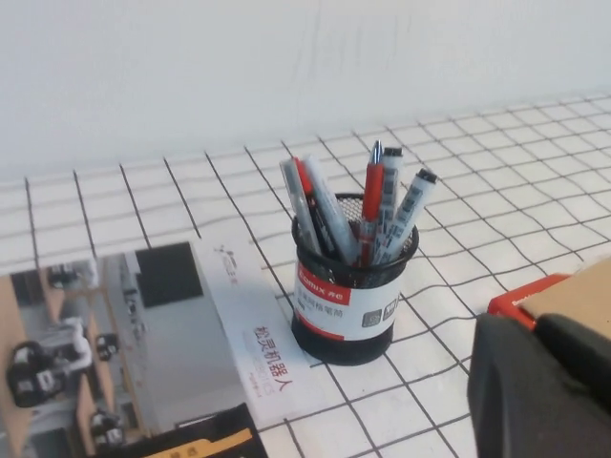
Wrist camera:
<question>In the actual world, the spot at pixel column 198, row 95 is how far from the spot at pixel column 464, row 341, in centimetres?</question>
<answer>39.2 cm</answer>
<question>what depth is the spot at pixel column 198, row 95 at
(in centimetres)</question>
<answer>65.3 cm</answer>
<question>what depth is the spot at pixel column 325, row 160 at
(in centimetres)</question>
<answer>69.7 cm</answer>
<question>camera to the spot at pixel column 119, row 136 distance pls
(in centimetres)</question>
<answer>64.5 cm</answer>
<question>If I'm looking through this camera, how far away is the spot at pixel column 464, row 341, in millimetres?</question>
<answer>471 mm</answer>
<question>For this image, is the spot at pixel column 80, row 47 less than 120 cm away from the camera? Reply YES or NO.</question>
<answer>YES</answer>
